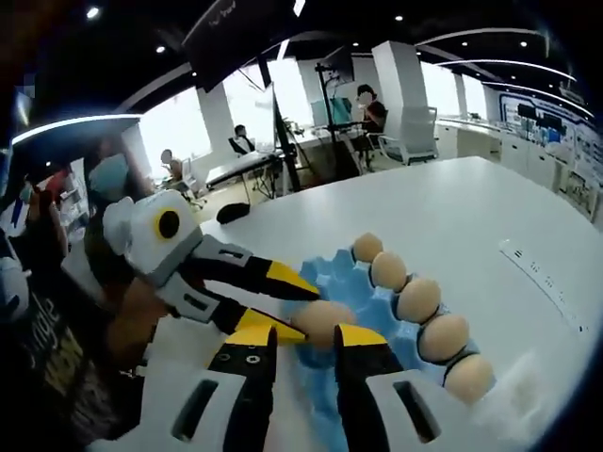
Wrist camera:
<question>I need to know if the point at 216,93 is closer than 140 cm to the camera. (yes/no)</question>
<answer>No</answer>
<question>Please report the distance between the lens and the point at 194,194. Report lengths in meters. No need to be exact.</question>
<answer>About 3.91 m.</answer>
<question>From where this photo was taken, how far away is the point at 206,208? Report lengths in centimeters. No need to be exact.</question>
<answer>That's 328 cm.</answer>
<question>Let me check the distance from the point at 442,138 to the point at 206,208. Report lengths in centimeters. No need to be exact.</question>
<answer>About 413 cm.</answer>
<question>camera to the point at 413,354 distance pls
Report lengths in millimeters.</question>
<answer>Close to 123 mm.</answer>
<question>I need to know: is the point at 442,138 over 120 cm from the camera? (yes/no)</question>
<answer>Yes</answer>
